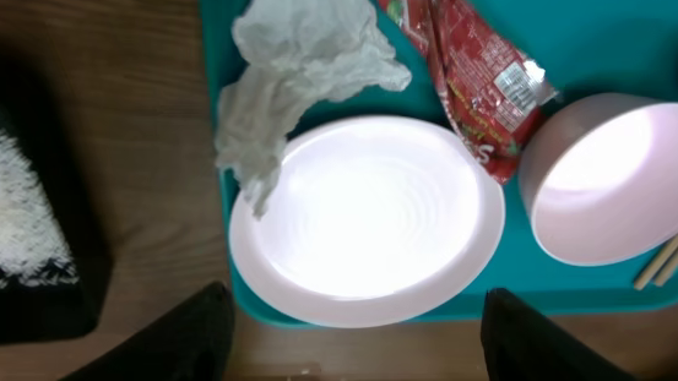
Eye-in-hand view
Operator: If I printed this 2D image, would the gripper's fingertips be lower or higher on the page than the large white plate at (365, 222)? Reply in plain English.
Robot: In the 2D image, the gripper's fingertips appear lower than the large white plate at (365, 222).
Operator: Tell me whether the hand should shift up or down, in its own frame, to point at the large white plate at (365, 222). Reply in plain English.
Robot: Move down.
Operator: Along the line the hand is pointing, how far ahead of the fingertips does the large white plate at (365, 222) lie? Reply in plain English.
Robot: Still 6.8 in.
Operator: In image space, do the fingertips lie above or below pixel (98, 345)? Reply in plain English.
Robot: In the shot, the fingertips are above pixel (98, 345).
